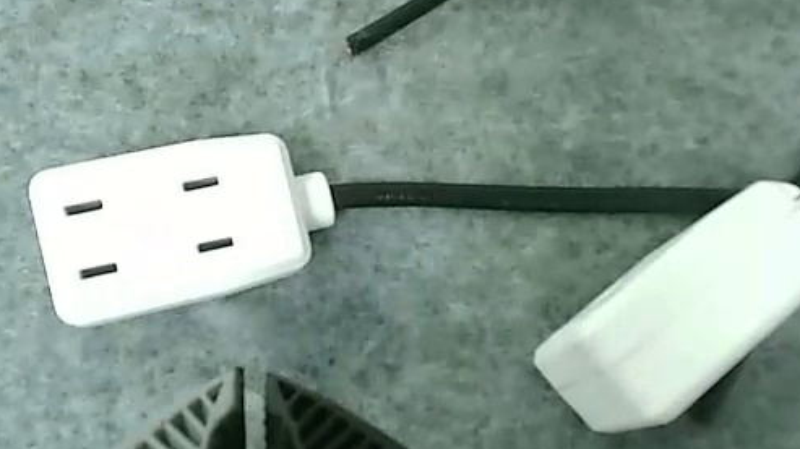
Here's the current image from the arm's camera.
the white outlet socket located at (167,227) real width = 2.9 centimeters.
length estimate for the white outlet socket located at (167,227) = 5.6 centimeters.
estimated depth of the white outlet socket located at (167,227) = 13.7 centimeters.
